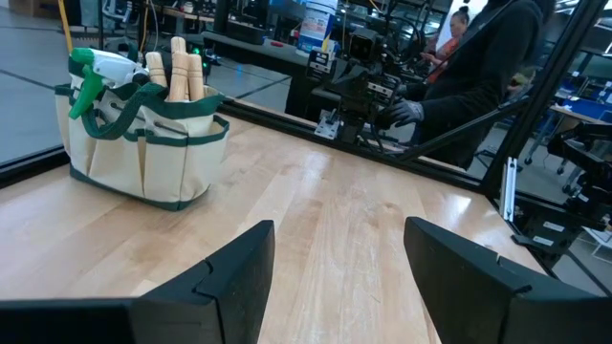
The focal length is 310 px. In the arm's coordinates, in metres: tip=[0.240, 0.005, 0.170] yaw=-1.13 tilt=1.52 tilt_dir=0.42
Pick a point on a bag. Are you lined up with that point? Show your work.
Bag: at (145, 141)
Going straight down, the gripper lands: below the picture
Gap right in the picture ≈ -0.170 m
Gap up in the picture ≈ 0.228 m
Picture right, in the arm's axes = (cos(yaw), sin(yaw)) = (cos(-1.13), sin(-1.13)) = (0.427, -0.904)
Picture up, in the arm's axes = (-sin(yaw), cos(yaw)) = (0.904, 0.427)
Move = gap right × picture right + gap up × picture up = -0.170 × (0.427, -0.904) + 0.228 × (0.904, 0.427) = (0.134, 0.251) m
Target = tip + move = (0.240, 0.005) + (0.134, 0.251) = (0.374, 0.256) m
Distance to move = √(0.134² + 0.251²) = 0.285 m
Lined up (within 0.02 m)? 0.285 ≥ 0.02, so no
